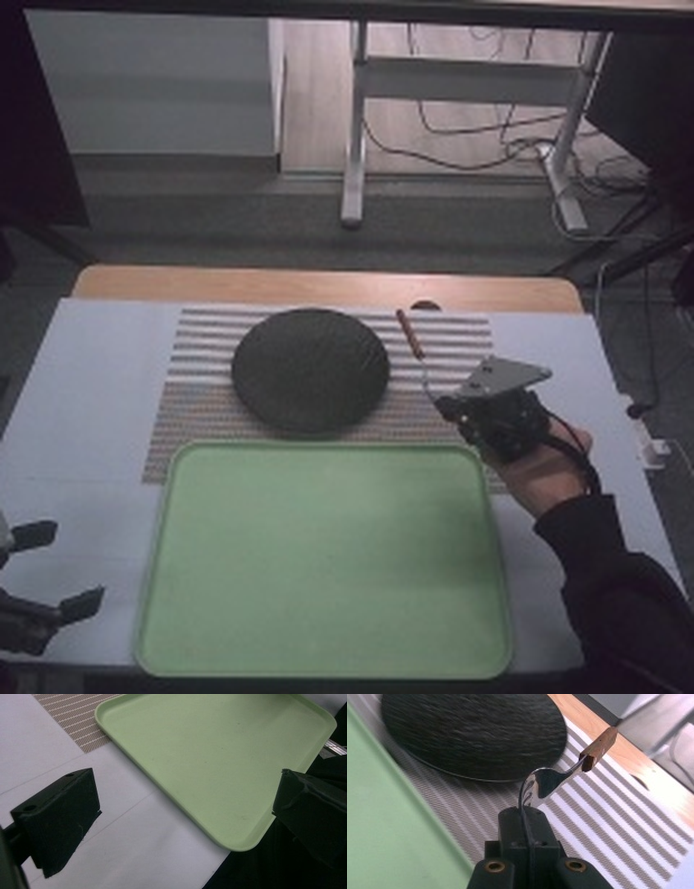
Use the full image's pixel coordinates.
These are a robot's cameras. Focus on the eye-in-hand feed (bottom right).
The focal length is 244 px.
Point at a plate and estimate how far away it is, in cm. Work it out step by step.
Pixel: (474, 727)
Endpoints: (389, 731), (566, 731)
Size in pixels = 566 - 389 = 177 px
Actual size ≈ 19.8 cm
Depth = focal length · actual size / size in pixels = 244 · 19.8 / 177 = 27.3 cm
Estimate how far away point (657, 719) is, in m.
1.576
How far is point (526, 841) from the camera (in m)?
0.087
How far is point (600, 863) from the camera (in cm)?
22.4
